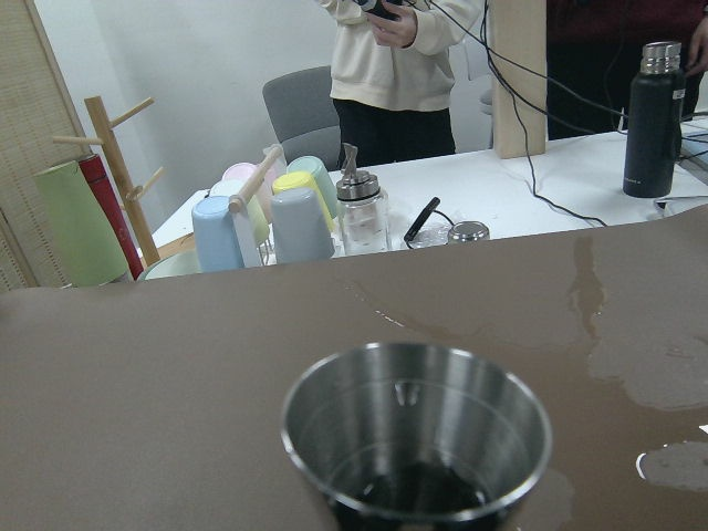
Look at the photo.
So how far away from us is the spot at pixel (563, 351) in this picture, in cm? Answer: Approximately 39.2 cm.
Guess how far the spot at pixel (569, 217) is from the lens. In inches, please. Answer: Around 31.8 in.
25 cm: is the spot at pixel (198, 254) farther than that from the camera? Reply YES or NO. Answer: YES.
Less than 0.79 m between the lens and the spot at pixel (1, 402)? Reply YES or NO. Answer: YES.
